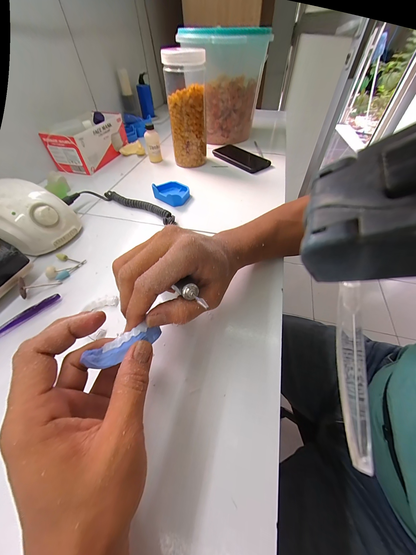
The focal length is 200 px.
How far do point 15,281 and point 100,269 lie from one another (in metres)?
0.105

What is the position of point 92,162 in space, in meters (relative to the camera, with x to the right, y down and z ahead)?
(-0.299, -0.297, 0.524)

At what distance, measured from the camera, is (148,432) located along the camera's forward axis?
0.195 m

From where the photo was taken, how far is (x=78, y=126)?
50.4 centimetres

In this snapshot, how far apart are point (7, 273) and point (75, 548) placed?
0.301 metres

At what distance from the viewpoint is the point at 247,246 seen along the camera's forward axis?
245 mm

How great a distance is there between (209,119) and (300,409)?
2.658 feet

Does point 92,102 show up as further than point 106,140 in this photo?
Yes

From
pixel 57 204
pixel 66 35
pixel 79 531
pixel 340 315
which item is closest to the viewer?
pixel 79 531

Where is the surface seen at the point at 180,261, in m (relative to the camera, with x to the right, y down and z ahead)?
(-0.023, -0.013, 0.164)

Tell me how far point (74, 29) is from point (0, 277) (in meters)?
0.685

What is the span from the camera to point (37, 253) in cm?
33.6

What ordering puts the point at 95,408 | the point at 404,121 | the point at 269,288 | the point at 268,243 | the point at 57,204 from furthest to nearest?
the point at 404,121 > the point at 57,204 > the point at 269,288 > the point at 268,243 > the point at 95,408

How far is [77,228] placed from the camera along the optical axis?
36.6cm

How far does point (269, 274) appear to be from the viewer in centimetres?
31.1

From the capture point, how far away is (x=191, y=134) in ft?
1.599

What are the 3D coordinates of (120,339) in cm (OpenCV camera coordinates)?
(-7.3, 5.2, 16.8)

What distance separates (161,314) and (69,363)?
3.40 inches

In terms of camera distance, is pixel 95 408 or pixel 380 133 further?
pixel 380 133

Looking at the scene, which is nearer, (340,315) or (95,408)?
(95,408)

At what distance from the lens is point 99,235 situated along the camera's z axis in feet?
1.238

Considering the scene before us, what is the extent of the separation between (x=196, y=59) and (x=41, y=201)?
39.8 centimetres

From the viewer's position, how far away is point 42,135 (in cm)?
48.1
